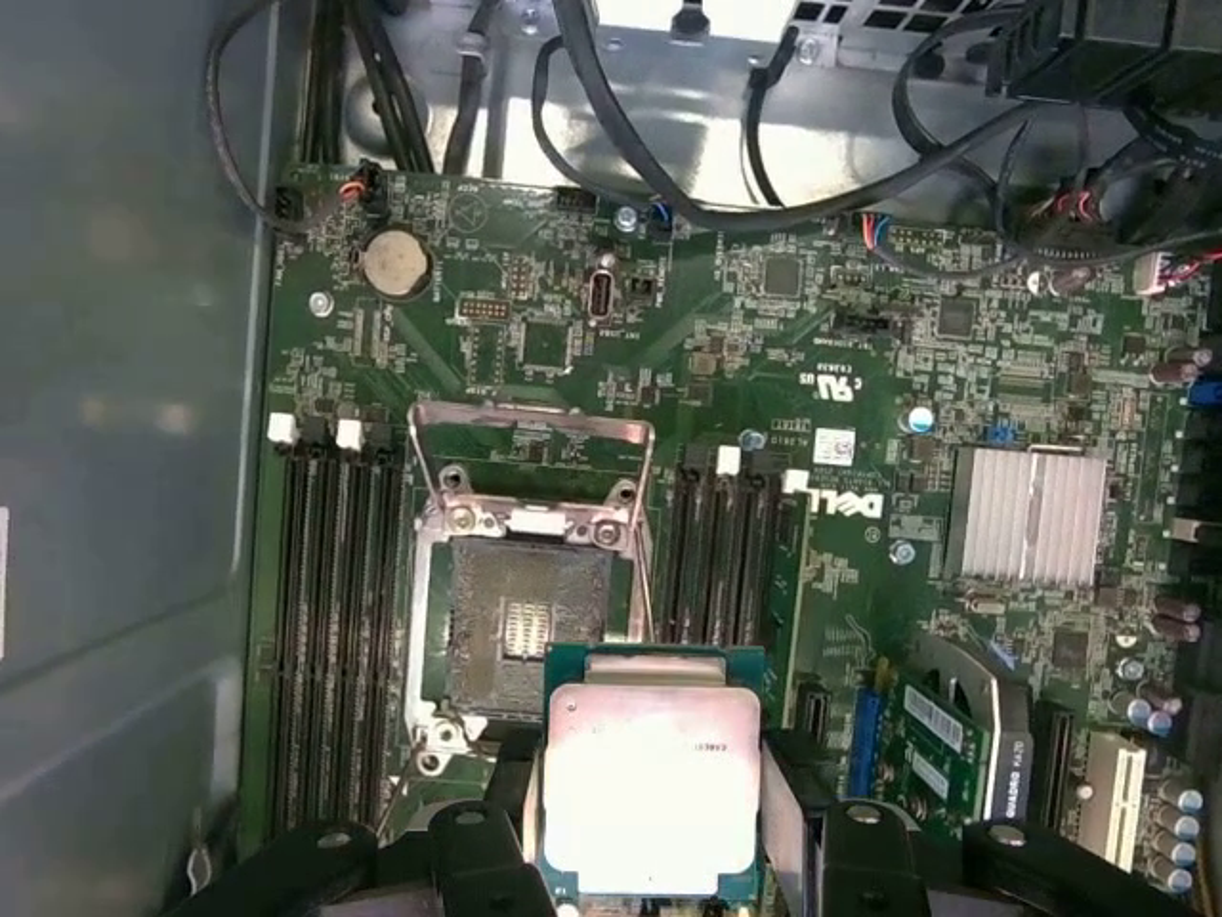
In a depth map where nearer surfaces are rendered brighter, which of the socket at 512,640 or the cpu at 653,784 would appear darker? the socket
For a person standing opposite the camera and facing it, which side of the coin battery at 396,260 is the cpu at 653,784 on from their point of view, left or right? left
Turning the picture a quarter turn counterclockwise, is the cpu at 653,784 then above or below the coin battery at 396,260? above
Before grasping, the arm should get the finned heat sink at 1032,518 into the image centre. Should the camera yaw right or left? right
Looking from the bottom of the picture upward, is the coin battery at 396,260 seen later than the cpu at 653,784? yes
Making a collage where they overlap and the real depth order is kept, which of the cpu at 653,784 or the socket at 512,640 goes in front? the cpu
